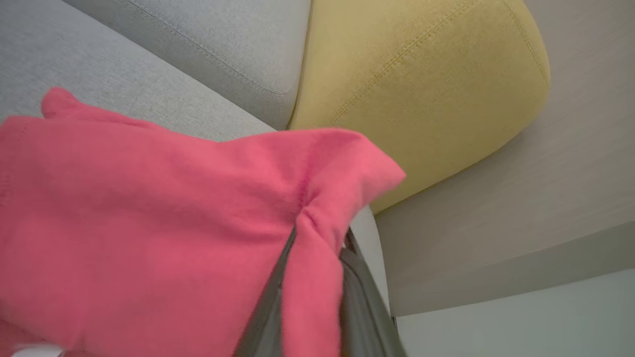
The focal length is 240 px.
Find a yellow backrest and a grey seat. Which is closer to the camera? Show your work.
Yellow backrest: at (412, 89), depth ≈ 35.6 cm
Grey seat: at (149, 94), depth ≈ 24.3 cm
Comparison: 24.3 < 35.6
Answer: grey seat
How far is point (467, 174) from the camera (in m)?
0.487
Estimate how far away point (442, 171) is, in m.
0.476
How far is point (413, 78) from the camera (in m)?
0.346
